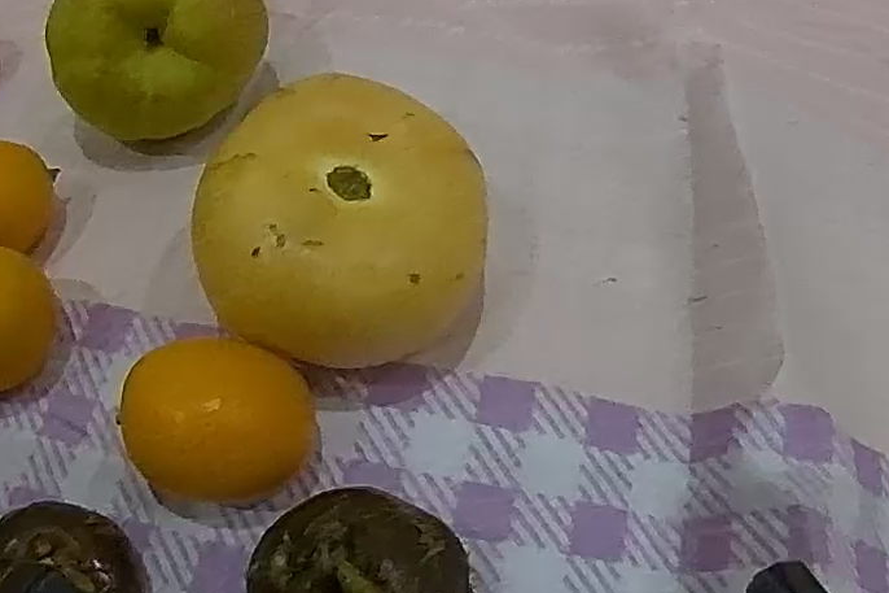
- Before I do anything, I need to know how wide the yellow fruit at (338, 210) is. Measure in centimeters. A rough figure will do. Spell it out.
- Six centimetres
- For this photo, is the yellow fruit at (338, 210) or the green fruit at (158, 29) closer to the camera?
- The yellow fruit
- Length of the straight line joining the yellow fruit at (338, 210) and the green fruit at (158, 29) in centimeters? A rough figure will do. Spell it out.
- Nine centimetres
